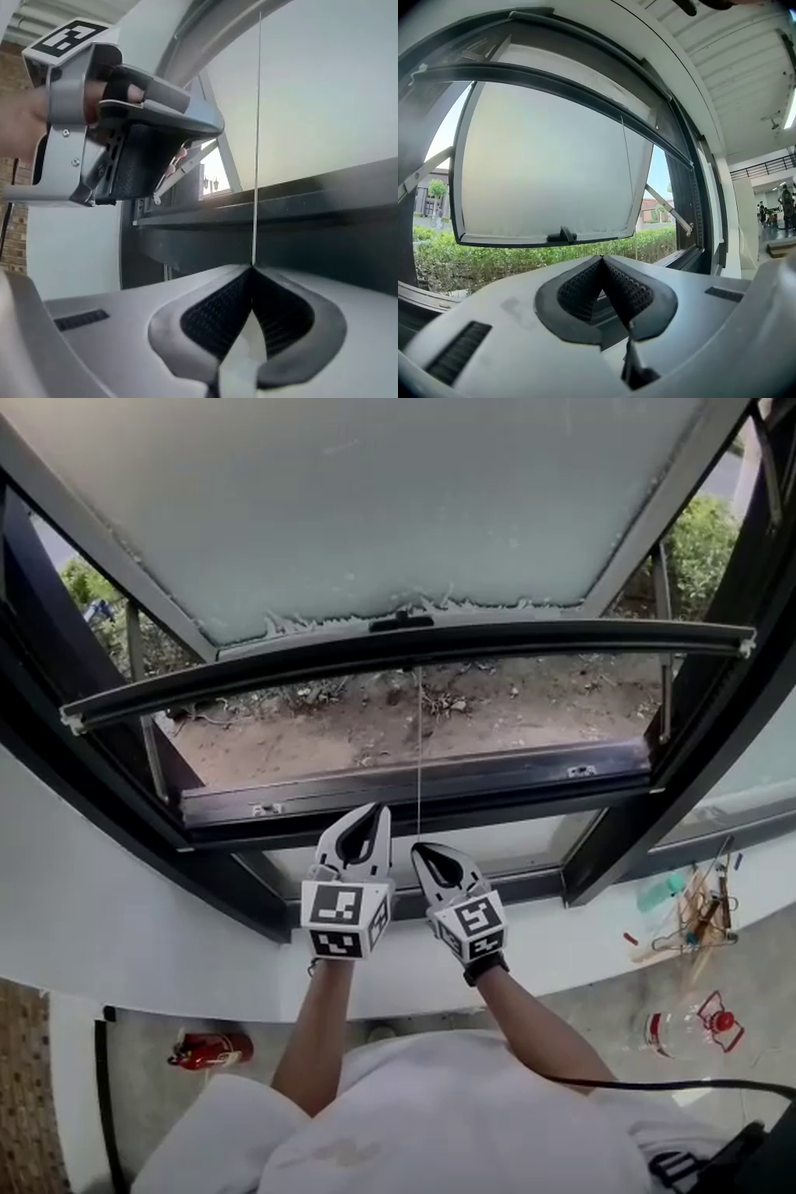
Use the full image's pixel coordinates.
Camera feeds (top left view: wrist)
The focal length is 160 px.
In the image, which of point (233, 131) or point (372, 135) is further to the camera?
point (233, 131)

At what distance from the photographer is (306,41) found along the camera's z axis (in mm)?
278

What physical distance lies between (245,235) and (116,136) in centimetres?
15.7

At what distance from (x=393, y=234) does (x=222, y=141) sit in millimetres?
617

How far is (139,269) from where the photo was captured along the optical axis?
456mm

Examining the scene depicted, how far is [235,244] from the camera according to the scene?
6.43 inches

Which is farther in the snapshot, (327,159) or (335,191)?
(327,159)

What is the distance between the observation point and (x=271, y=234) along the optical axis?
0.417ft

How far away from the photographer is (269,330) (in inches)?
3.19

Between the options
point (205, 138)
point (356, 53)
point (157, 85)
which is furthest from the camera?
point (356, 53)

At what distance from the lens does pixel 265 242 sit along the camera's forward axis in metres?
0.132

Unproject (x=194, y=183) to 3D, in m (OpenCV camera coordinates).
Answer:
(-0.016, -0.052, 0.582)

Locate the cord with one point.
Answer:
(258, 142)

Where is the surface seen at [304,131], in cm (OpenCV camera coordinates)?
(29.3, -19.7, 37.4)

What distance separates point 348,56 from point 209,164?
567 mm

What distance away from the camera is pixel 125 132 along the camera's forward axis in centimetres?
15.2

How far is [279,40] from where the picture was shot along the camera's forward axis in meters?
0.339

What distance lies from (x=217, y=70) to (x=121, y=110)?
65.0 centimetres
